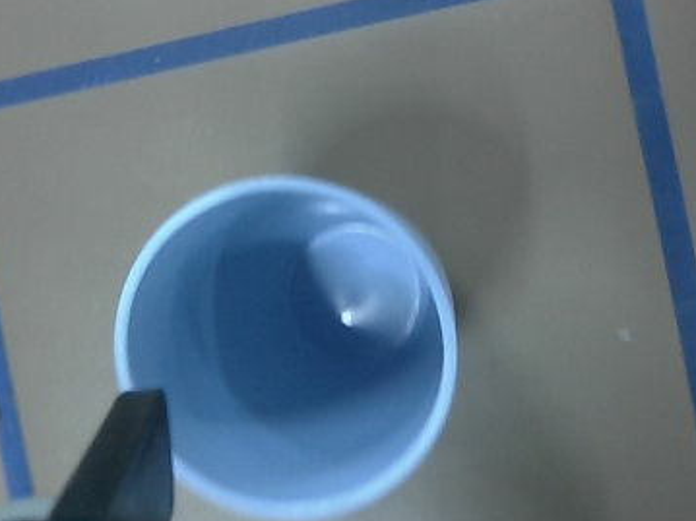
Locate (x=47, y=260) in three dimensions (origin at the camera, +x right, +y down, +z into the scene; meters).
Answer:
(-0.107, 0.000, 0.326)

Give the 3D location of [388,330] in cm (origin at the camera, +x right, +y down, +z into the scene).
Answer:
(1.4, 2.3, 30.4)

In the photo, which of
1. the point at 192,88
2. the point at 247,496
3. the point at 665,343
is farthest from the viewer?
the point at 192,88

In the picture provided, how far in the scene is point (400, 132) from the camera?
11.86 inches

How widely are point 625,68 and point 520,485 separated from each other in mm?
141

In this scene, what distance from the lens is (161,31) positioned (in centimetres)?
31.3

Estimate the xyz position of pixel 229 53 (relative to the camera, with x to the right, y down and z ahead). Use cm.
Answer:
(-4.1, -7.1, 30.9)

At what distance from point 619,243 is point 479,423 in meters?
0.07

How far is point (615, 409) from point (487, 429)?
0.04 meters

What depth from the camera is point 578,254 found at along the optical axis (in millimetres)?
294

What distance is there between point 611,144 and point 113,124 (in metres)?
0.17

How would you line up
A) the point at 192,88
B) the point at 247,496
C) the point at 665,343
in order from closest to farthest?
the point at 247,496, the point at 665,343, the point at 192,88

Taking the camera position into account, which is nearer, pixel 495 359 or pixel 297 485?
pixel 297 485

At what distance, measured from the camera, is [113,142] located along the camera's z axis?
31.9 cm

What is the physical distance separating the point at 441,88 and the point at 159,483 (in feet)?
0.62

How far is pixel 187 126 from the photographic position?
314 mm

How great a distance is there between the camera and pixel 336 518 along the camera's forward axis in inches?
12.44

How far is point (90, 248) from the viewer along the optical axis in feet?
1.06

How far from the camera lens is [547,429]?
0.986 feet

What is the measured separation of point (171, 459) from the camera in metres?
0.15

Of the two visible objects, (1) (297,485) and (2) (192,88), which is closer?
(1) (297,485)

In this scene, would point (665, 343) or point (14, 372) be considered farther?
point (14, 372)

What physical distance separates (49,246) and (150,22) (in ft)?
0.29
